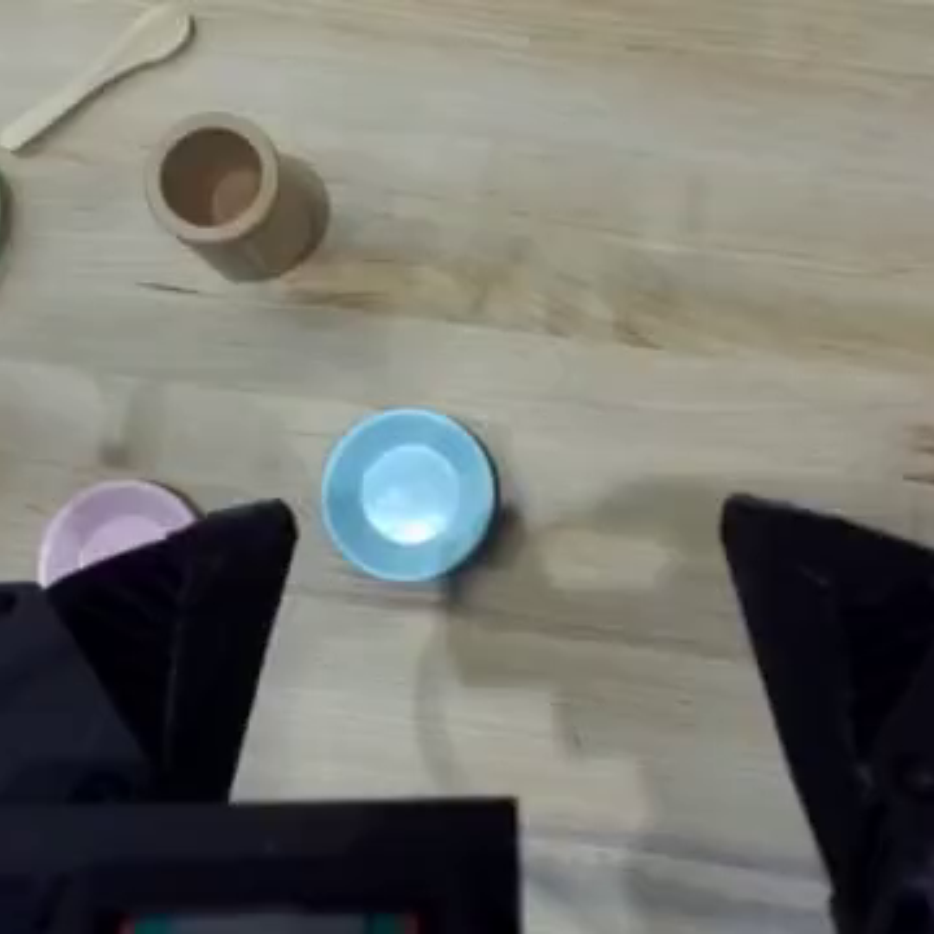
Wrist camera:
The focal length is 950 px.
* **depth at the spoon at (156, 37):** 18.4 inches
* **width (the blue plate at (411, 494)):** 3.1 inches
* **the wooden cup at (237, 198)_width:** 2.1 inches
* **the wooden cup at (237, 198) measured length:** 3.0 inches
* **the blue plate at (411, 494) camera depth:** 17.0 inches
